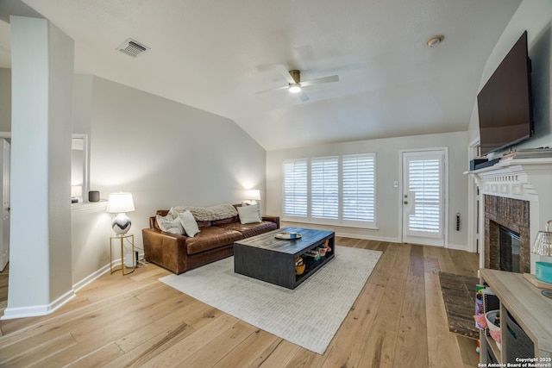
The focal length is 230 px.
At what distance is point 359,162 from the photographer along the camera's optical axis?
523cm

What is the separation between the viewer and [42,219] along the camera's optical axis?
218 cm

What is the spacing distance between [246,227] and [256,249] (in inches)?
60.8

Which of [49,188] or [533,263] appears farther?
[49,188]

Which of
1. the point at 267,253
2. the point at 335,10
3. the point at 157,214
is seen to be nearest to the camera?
the point at 335,10

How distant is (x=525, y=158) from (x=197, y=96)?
4099 millimetres

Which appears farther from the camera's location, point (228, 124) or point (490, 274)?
point (228, 124)

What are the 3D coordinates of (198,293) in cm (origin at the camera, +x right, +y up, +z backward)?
(-89, -126, -258)

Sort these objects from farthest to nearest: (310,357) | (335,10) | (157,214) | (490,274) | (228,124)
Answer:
1. (228,124)
2. (157,214)
3. (335,10)
4. (310,357)
5. (490,274)

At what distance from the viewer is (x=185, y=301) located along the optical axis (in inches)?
95.5

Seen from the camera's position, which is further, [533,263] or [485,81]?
[485,81]

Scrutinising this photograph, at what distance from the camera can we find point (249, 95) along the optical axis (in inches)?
154

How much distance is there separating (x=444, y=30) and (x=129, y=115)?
4199mm

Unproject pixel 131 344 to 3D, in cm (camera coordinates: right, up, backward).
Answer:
(-114, -126, -177)

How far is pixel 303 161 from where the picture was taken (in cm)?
602

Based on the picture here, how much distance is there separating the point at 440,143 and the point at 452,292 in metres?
3.13

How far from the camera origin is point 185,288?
107 inches

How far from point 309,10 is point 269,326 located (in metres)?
2.80

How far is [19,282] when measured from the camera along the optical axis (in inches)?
84.7

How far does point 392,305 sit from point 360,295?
0.34m

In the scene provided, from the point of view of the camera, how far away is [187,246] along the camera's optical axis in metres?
3.15

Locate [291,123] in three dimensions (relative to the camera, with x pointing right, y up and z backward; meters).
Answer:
(0.35, 1.39, -5.16)

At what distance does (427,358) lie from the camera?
1617mm
